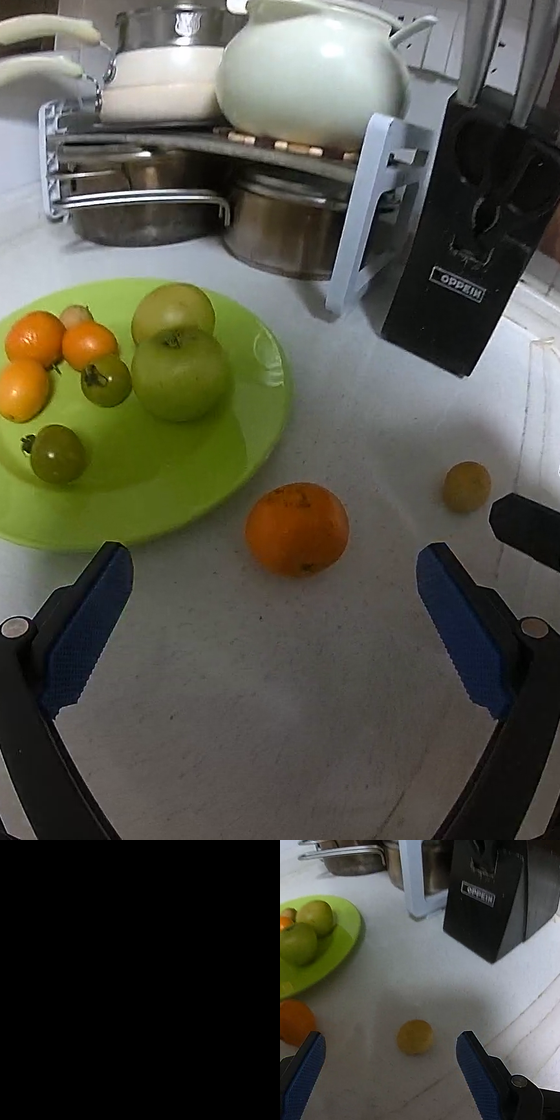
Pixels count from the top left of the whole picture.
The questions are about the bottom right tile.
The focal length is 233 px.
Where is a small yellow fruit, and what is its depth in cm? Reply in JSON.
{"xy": [415, 1036], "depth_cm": 16.5}
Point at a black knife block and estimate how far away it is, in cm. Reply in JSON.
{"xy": [504, 870], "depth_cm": 17.1}
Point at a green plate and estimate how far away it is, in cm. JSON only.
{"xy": [346, 923], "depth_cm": 28.7}
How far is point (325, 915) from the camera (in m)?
0.267
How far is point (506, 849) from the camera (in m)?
0.156
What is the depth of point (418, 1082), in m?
0.161
